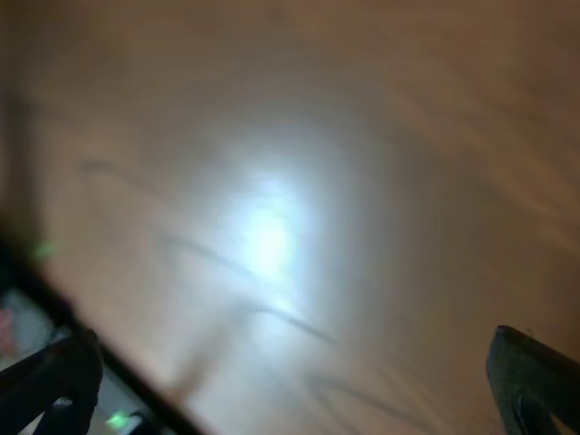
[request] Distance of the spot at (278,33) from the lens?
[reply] 28.9 cm
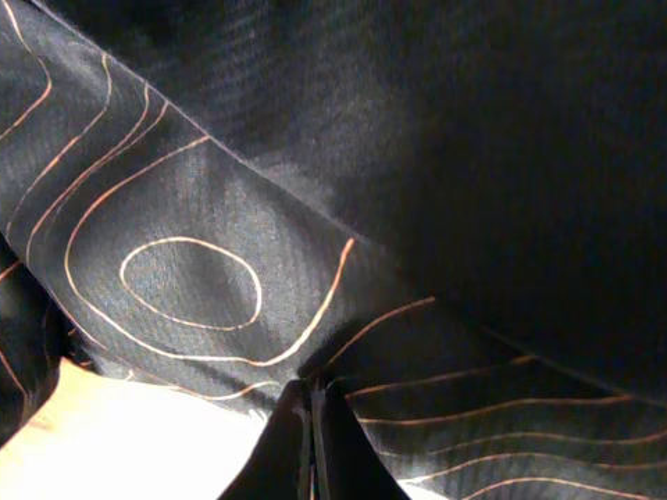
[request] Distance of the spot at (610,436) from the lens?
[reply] 8.3 cm
